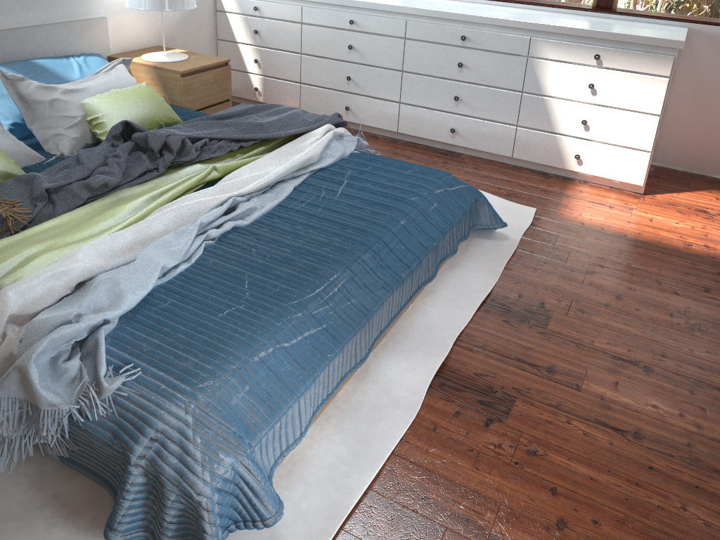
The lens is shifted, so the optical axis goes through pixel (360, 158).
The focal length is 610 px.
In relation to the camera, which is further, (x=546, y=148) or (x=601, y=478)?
(x=546, y=148)

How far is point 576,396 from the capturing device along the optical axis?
76.7 inches

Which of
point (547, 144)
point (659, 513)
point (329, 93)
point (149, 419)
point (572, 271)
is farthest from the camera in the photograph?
point (329, 93)

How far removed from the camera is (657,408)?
1919 mm

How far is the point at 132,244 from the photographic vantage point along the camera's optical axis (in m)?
2.01

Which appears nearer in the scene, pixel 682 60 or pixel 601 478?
pixel 601 478

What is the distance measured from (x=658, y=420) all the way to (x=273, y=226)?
141cm

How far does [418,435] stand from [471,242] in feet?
3.88

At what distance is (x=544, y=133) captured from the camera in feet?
11.9

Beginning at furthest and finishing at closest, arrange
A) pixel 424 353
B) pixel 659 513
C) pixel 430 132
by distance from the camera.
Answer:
pixel 430 132 → pixel 424 353 → pixel 659 513

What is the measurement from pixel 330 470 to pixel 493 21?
2.68 meters

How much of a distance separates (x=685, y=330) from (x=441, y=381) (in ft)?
3.34

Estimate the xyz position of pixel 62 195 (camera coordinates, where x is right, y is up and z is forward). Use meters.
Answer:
(-1.07, -0.13, 2.20)

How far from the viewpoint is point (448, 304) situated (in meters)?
2.36

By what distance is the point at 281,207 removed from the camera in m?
2.42

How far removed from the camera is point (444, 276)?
2528mm

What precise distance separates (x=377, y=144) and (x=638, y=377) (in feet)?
7.52

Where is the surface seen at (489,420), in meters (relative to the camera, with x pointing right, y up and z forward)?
(0.39, -0.78, 1.84)

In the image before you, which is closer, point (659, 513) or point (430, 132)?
point (659, 513)

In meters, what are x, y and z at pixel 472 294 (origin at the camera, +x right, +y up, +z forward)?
(0.45, -0.54, 2.42)

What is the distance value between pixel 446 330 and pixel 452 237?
480 mm

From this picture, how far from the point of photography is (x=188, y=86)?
3544 mm

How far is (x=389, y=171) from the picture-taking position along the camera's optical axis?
2812mm
